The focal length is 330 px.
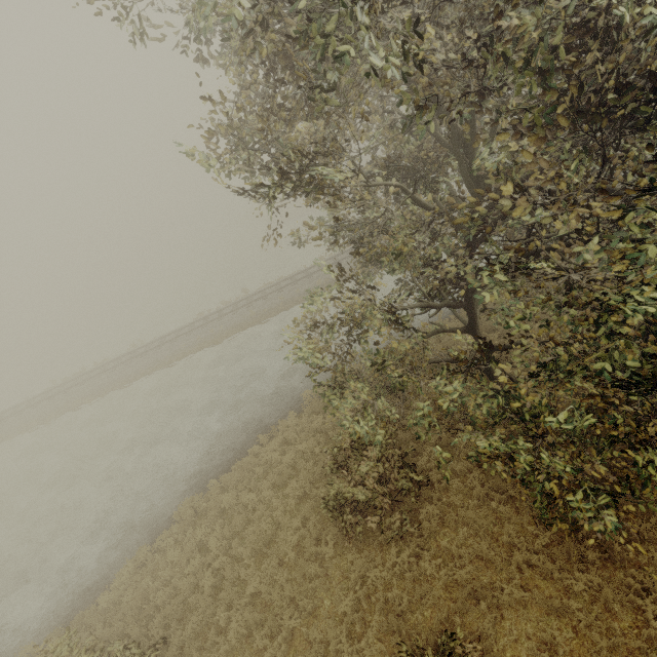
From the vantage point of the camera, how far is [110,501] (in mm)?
16109

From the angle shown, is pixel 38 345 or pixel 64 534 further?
pixel 38 345

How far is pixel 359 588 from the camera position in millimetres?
9023

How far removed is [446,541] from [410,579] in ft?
4.53

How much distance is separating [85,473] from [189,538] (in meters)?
11.0

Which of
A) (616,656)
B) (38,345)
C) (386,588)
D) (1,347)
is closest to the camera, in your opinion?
(616,656)

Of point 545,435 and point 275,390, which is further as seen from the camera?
point 275,390

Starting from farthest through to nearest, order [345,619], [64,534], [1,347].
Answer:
[1,347] > [64,534] > [345,619]

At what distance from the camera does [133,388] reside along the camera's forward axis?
2566 cm

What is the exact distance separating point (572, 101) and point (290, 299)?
2327 cm

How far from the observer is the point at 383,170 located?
819cm

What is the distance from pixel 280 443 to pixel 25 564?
1294 centimetres

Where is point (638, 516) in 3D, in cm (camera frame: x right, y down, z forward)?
(769, 468, 816)

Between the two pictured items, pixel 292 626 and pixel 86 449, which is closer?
pixel 292 626

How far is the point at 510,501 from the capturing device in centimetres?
948

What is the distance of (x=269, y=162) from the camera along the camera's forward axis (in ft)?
25.0

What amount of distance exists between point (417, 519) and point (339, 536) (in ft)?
7.98

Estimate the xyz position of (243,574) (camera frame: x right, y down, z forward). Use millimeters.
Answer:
(-2667, 7742, 10344)
